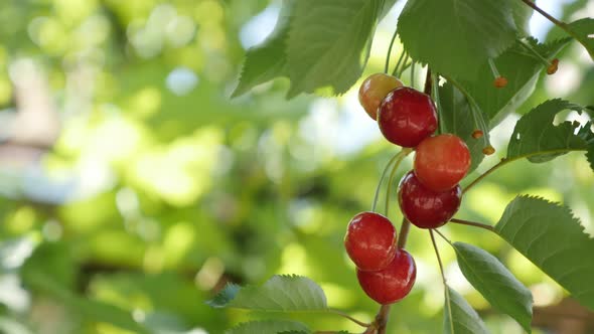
The distance between the lens and the green leaf at 275,296 is 34.8 centimeters.
The estimated distance from the cluster of red cherries at 413,190 to the cherry stem at 473,109 is 3.3 centimeters.
The estimated width of the cluster of red cherries at 413,190 is 3.5 centimeters.
The actual distance between the yellow and red cherry at 376,92 and the green leaf at 275,296 is close to 7.8 centimeters.
Judging from the image, the red cherry at 427,202 is about 1.9 centimeters long.
